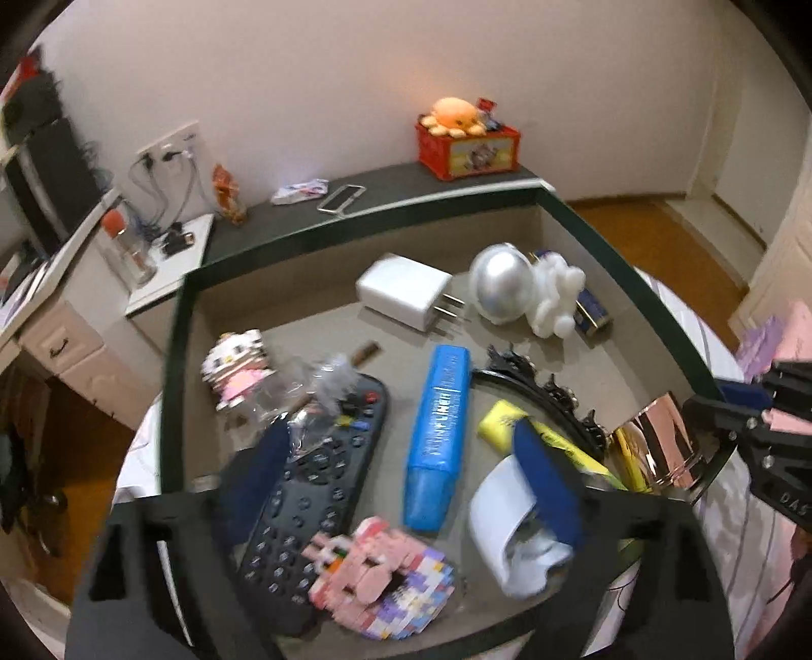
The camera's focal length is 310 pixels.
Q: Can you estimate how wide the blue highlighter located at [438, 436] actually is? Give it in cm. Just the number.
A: 2.5
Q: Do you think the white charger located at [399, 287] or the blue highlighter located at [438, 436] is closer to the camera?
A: blue highlighter
